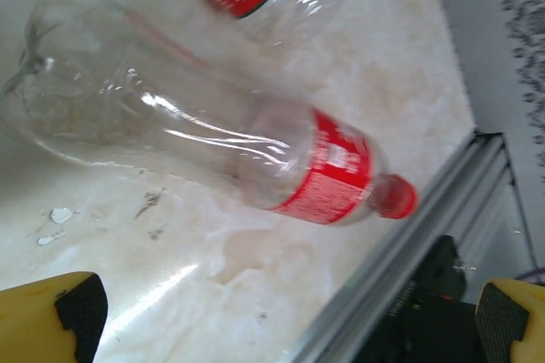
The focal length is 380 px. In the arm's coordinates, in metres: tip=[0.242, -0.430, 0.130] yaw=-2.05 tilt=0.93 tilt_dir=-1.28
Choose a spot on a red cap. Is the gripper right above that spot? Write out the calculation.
Red cap: pixel (393, 196)
Spot straight below the gripper: (122, 252)
Error right in the image ≈ 0.168 m
Error up in the image ≈ 0.030 m
Image right, in the arm's axes = (cos(yaw), sin(yaw)) = (cos(-2.05), sin(-2.05)) = (-0.461, -0.887)
Image up, in the arm's axes = (-sin(yaw), cos(yaw)) = (0.887, -0.461)
Move = error right × image right + error up × image up = 0.168 × (-0.461, -0.887) + 0.030 × (0.887, -0.461) = (-0.051, -0.163) m
Target = tip + move = (0.242, -0.430) + (-0.051, -0.163) = (0.191, -0.593) m
Distance to move = √((-0.051)² + (-0.163)²) = 0.171 m
Lined up (within 0.02 m)? 0.171 ≥ 0.02, so no
